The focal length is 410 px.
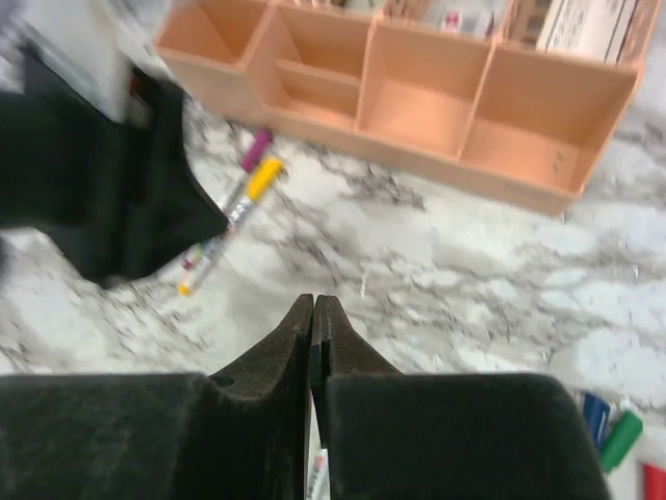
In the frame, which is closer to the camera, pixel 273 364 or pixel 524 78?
pixel 273 364

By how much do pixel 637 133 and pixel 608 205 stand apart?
0.06m

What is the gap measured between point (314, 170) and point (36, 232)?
28.6 centimetres

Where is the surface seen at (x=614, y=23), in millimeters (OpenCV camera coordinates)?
(200, -163, 289)

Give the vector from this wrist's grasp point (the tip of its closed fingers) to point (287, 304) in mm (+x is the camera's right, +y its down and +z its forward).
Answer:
(-31, 24, 181)

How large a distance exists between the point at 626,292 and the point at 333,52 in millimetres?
281

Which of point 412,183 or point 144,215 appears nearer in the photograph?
point 144,215

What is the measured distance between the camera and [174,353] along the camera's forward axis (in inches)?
13.41

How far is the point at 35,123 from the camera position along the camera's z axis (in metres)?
0.14

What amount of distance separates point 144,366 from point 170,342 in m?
0.03

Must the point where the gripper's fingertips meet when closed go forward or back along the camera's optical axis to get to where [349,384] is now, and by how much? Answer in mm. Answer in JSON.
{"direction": "back", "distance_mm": 115}

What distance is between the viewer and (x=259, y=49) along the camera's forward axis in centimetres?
29.7

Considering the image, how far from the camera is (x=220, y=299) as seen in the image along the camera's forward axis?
1.128 feet

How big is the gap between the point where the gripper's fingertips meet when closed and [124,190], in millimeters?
94

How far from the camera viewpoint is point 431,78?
0.31 m

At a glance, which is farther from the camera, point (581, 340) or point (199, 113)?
point (199, 113)

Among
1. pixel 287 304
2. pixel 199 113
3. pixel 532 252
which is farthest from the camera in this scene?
pixel 199 113

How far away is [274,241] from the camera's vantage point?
1.137ft

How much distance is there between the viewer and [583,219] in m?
0.30

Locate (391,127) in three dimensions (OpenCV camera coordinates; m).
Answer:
(0.045, -0.097, 0.321)

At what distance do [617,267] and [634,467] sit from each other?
0.13m

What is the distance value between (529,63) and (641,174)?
0.13 meters

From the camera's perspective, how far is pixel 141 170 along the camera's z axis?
17.0 centimetres

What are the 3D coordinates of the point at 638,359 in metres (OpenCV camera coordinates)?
(0.203, 0.072, 0.271)

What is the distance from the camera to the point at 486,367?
0.29 m

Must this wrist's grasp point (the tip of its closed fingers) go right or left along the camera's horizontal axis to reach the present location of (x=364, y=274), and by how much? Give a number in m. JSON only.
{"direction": "right", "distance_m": 0.030}

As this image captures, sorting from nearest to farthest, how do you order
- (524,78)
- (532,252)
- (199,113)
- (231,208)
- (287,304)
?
(524,78) < (532,252) < (287,304) < (231,208) < (199,113)
